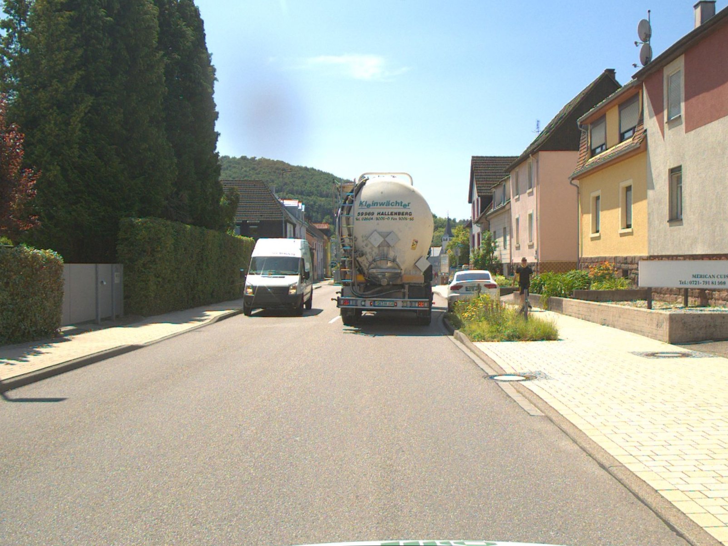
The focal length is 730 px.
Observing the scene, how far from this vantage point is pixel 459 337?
1627 cm

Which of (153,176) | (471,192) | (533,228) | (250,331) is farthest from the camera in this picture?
(471,192)

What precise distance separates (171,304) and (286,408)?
1656 centimetres

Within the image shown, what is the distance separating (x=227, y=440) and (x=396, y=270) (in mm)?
11313

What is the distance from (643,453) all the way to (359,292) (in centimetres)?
1266

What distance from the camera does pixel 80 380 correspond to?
34.5ft

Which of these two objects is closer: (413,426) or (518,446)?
(518,446)

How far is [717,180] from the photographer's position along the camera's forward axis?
1806 centimetres

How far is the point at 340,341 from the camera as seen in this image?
1575 cm

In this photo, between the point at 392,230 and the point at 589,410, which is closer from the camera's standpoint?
the point at 589,410

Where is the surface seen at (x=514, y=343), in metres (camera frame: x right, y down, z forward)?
(2.98, 1.33, 14.39)

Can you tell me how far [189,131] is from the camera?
29940 mm

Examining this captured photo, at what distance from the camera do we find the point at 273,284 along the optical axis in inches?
974

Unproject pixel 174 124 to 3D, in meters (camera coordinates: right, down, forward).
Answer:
(-7.23, -5.40, 28.43)

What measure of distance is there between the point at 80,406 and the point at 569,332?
11194mm

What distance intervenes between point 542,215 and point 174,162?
2053 centimetres

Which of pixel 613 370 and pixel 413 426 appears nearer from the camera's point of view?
pixel 413 426

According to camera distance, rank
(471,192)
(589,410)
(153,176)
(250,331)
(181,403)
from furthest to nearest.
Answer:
(471,192)
(153,176)
(250,331)
(181,403)
(589,410)

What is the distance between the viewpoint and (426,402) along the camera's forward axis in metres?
8.46

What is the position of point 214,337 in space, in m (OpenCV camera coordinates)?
(-3.40, 1.41, 16.90)

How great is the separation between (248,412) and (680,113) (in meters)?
17.1

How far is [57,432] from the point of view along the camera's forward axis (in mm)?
7138

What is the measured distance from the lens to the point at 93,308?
19179mm
